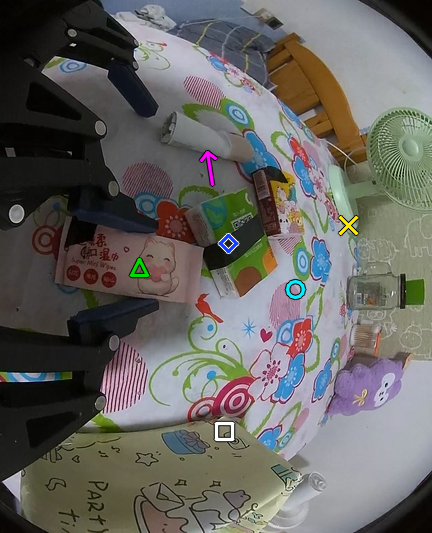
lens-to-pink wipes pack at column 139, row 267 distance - 115 millimetres.
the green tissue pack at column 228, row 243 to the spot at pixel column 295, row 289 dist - 136 millimetres.
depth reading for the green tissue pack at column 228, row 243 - 140 millimetres.
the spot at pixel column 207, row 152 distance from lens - 160 millimetres.
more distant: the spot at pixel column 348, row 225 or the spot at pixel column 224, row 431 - The spot at pixel column 348, row 225.
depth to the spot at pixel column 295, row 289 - 229 millimetres.
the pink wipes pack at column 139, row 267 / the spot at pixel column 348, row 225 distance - 464 millimetres.
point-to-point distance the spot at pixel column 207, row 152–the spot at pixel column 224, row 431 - 228 millimetres.
